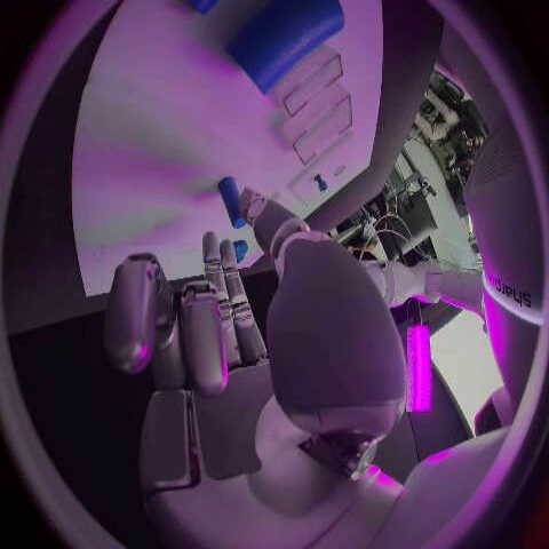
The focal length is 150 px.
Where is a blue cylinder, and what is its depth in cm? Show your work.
Pixel: (228, 188)
Opposite edges: (225, 179), (240, 227)
Size in pixels = sqrt((240 - 225)^2 + (227 - 179)^2) = 50 px
True size ≈ 4.1 cm
Depth = focal length * true size / size in pixels = 150 * 4.1 / 50 = 12.3 cm
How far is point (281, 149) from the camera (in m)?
0.141
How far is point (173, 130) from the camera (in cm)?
7.2
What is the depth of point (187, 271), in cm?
24.7
